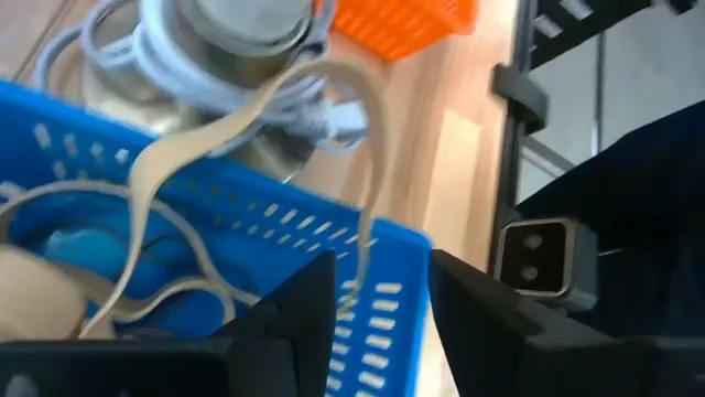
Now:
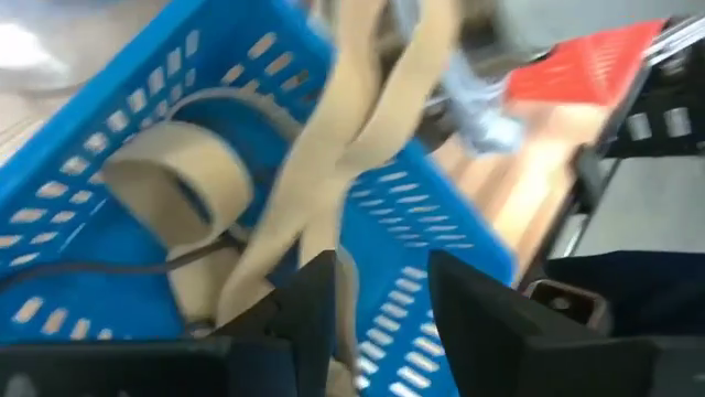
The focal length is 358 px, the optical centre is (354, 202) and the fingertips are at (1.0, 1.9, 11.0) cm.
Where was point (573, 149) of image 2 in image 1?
[490, 77]
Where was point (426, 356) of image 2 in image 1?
[378, 353]
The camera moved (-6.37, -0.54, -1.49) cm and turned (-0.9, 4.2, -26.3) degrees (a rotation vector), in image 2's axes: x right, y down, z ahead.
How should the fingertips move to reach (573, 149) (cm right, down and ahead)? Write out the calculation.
In image 1: (490, 77)
Lens distortion: small
With the camera's turn undone = (490, 77) rotated by (0.9, -4.2, 26.3) degrees = (503, 140)
Parallax in x = 503 - 573 = -70 px
Pixels from centre = 503 - 354 = 149 px
Depth = (focal length · move right - pixels from centre · move ahead) / parallax = (358 · (-6.37) - 149 · (-1.49)) / (-70) = (-2280.46 - (-222.01)) / (-70) = -2058.45 / (-70) = 29.4 cm
Right of the camera ≈ 18.2 cm
Down from the camera ≈ -4.4 cm
Offset = (right, down, depth) - fingertips = (18.2, -4.4, 29.4) - (1.0, 1.9, 11.0) = (17.2, -6.3, 18.4) cm
If I closed now, would that point be between the fingertips? no
